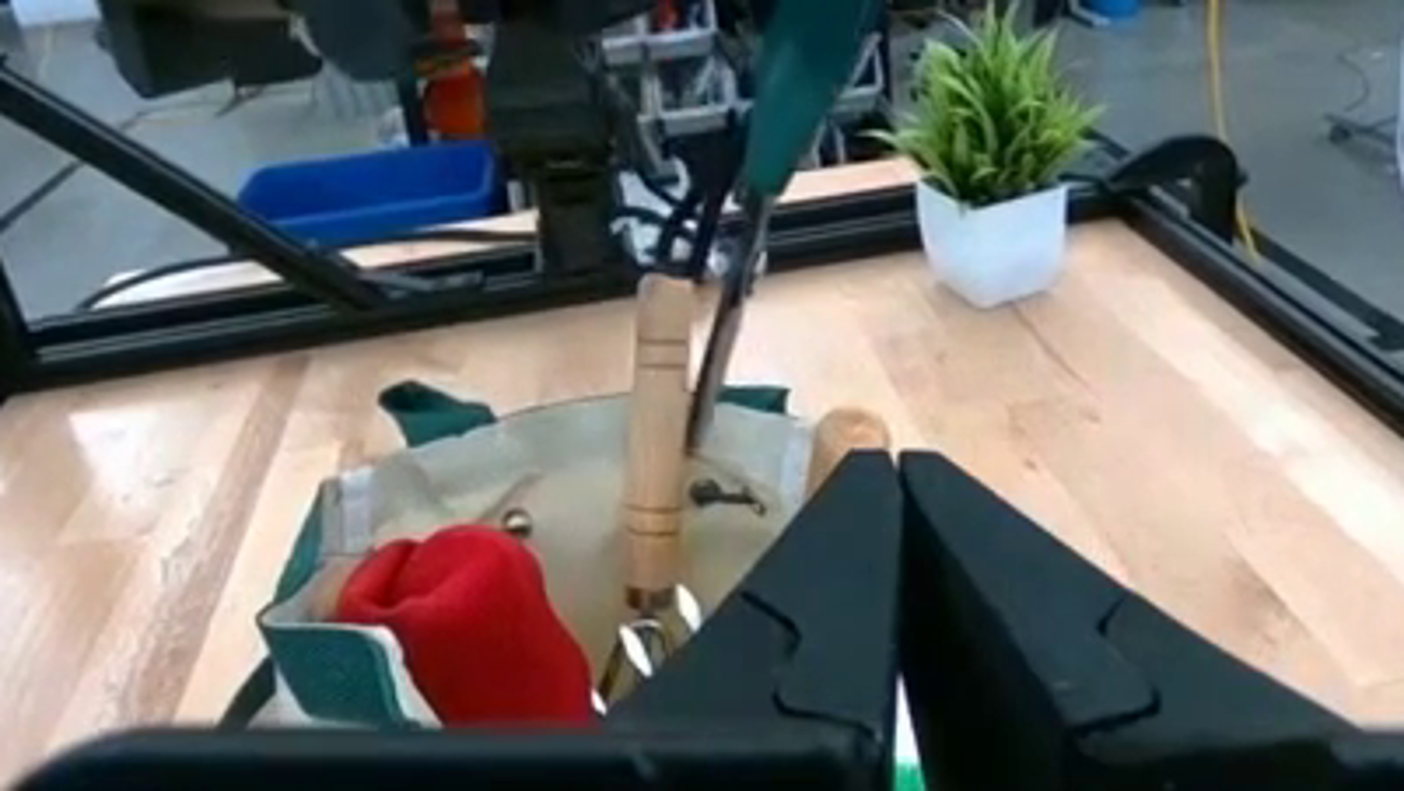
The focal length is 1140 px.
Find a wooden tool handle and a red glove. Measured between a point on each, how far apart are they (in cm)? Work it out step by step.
Wooden tool handle: at (666, 295), depth ~ 33.6 cm
Red glove: at (446, 589), depth ~ 27.4 cm
Gap across the image ~ 8.6 cm
Depth gap = 33.6 - 27.4 = 6.2 cm
Total distance = sqrt(gap across the image**2 + depth gap**2) = sqrt(8.6**2 + 6.2**2) = 10.6 cm
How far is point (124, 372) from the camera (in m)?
0.701
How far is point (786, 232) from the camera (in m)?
0.767
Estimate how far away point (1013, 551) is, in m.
0.081
